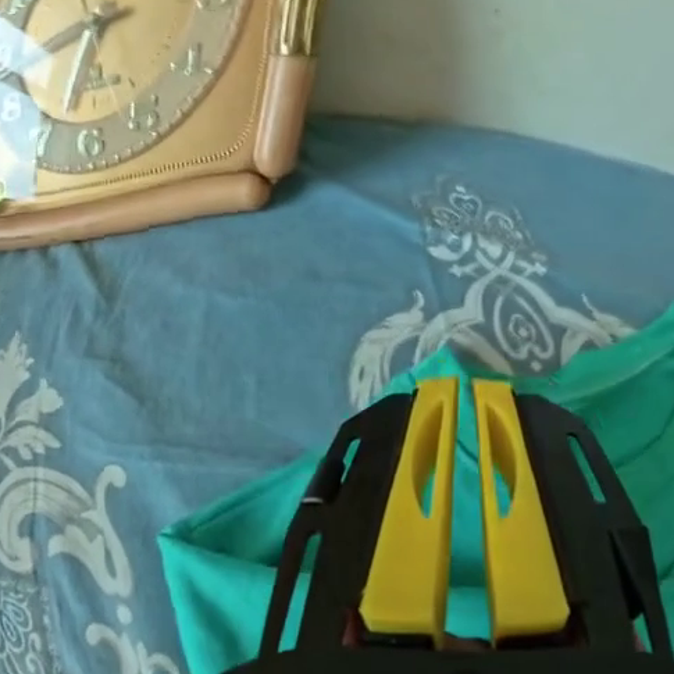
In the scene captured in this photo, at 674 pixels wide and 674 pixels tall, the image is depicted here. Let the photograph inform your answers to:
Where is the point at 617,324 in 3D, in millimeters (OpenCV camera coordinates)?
(255, -20, 296)

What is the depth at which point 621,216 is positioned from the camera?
0.389 m

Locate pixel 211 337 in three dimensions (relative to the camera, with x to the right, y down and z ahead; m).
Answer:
(-0.096, -0.002, 0.300)

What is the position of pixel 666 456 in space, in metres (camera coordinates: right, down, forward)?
(0.250, 0.089, 0.215)

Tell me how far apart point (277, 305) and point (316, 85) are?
1.081ft

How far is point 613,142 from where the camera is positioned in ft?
1.563

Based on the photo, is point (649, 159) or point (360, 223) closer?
point (360, 223)

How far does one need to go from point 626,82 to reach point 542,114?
14.2 centimetres

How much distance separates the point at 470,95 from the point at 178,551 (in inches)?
22.75

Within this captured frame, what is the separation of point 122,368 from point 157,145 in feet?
0.733

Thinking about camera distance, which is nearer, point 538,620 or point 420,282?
point 538,620

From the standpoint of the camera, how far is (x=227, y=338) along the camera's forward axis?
0.981 ft

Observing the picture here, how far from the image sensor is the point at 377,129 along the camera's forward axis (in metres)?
0.466

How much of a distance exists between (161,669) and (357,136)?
52.8 centimetres

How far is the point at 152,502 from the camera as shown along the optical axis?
0.233 metres

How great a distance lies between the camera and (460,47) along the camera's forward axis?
415mm

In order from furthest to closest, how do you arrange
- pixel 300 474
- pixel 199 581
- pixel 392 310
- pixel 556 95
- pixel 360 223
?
1. pixel 556 95
2. pixel 360 223
3. pixel 392 310
4. pixel 300 474
5. pixel 199 581

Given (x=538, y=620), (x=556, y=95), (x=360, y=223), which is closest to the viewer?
(x=538, y=620)

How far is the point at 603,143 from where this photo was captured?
482mm

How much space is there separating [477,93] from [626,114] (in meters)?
0.244

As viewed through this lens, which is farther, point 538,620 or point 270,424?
point 270,424

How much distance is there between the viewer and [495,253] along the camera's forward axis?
342 mm

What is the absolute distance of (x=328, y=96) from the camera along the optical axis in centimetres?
47.5
